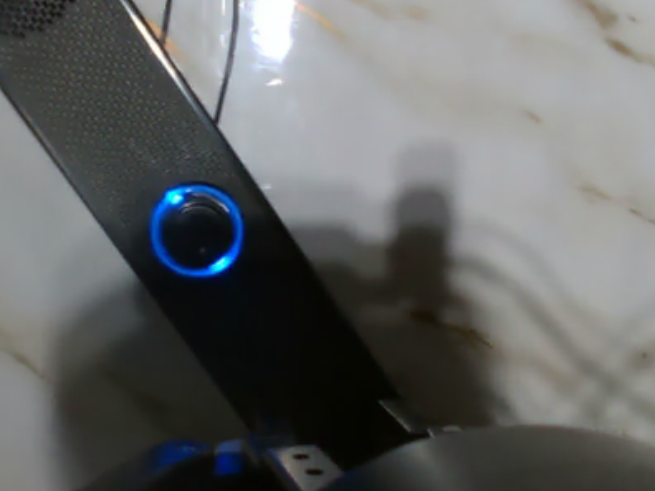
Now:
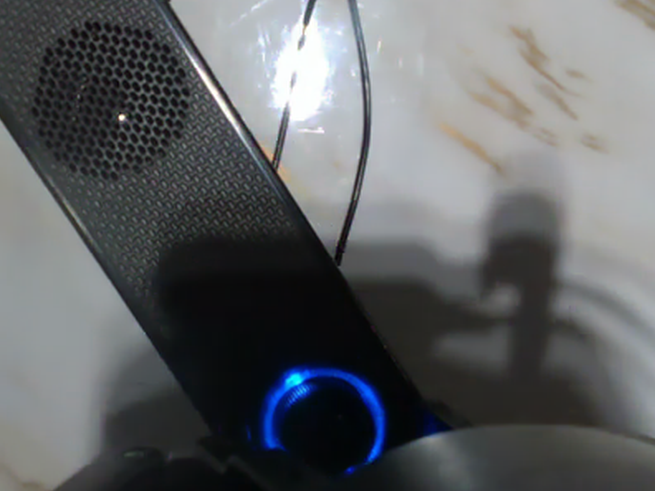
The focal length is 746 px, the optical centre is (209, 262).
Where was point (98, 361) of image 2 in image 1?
[26, 211]
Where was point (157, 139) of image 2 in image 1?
[56, 4]
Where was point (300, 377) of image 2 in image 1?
[177, 191]
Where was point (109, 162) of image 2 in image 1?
[18, 24]
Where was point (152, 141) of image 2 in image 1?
[52, 5]
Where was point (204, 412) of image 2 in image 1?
[105, 224]
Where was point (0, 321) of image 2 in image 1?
out of view
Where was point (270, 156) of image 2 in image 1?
[158, 31]
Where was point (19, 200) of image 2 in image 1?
out of view
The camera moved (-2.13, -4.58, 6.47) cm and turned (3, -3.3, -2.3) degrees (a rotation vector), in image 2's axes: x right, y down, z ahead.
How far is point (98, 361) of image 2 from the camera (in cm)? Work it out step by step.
In image 1: (26, 211)
Lens distortion: small
Corrected for the turn = (26, 211) rotated by (-3, 3.3, 2.3) degrees = (73, 244)
Shift in y = 244 - 361 = -117 px
Pixels from centre = 244 - 262 = -18 px
Depth = (focal length * move down - pixels from centre * move ahead) / shift = (746 * (-4.58) - (-18) * 6.47) / (-117) = (-3416.68 - (-116.46)) / (-117) = -3300.22 / (-117) = 28.2 cm
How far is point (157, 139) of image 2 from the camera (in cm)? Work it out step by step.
In image 1: (56, 4)
Lens distortion: small
Corrected for the turn = (56, 4) rotated by (-3, 3.3, 2.3) degrees = (112, 44)
Shift in y = 44 - 139 = -95 px
Pixels from centre = 44 - 262 = -218 px
Depth = (focal length * move down - pixels from centre * move ahead) / shift = (746 * (-4.58) - (-218) * 6.47) / (-95) = (-3416.68 - (-1410.46)) / (-95) = -2006.22 / (-95) = 21.1 cm
